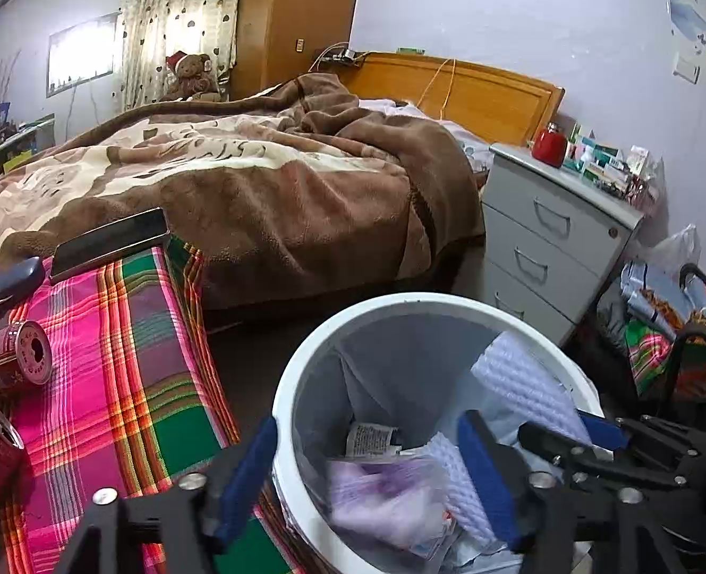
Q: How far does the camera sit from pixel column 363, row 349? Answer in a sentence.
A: The camera depth at pixel column 363, row 349 is 258 millimeters.
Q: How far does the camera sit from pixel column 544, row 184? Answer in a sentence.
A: The camera depth at pixel column 544, row 184 is 622 millimeters.
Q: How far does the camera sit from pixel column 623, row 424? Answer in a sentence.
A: The camera depth at pixel column 623, row 424 is 134 millimeters.
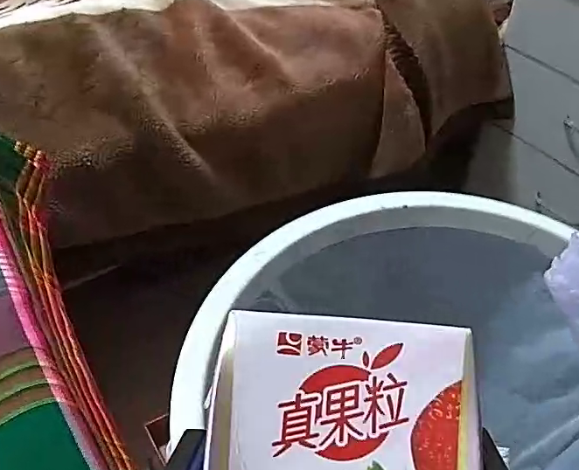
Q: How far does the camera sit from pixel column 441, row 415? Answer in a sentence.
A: The camera depth at pixel column 441, row 415 is 95 millimeters.
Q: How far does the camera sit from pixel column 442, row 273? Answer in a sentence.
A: The camera depth at pixel column 442, row 273 is 278 millimeters.
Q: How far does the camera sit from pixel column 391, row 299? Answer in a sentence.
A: The camera depth at pixel column 391, row 299 is 281 millimeters.
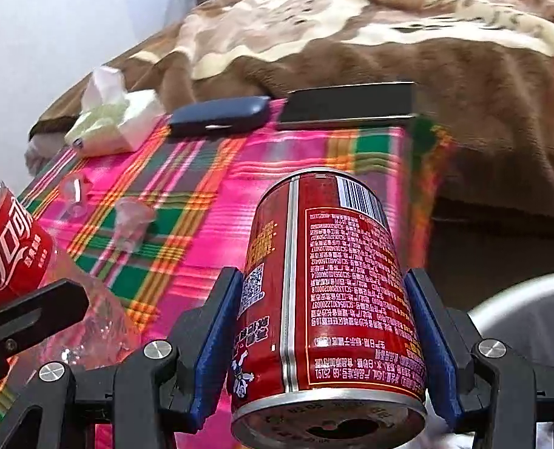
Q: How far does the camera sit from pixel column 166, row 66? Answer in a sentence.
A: The camera depth at pixel column 166, row 66 is 729 millimeters.
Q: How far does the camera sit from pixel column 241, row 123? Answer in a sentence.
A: The camera depth at pixel column 241, row 123 is 421 millimeters.
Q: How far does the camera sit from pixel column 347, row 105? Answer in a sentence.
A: The camera depth at pixel column 347, row 105 is 394 millimeters.
